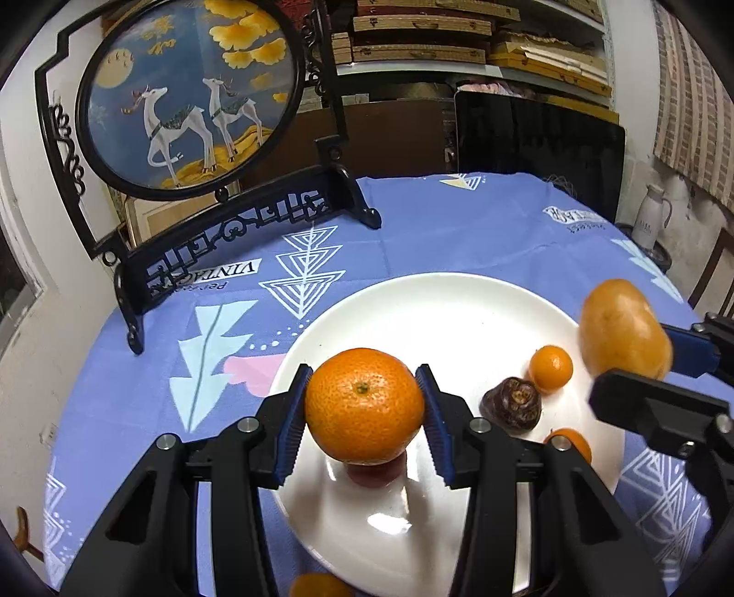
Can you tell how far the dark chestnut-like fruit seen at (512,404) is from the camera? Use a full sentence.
The z-distance from the camera to the dark chestnut-like fruit seen at (512,404) is 15.8 centimeters.
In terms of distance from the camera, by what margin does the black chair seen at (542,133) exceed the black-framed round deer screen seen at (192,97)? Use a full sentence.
Along the optical axis, the black chair seen at (542,133) is offset behind the black-framed round deer screen seen at (192,97) by 59.9 centimeters.
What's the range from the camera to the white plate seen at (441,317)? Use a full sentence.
The photo places the white plate seen at (441,317) at a depth of 24.5 centimeters.
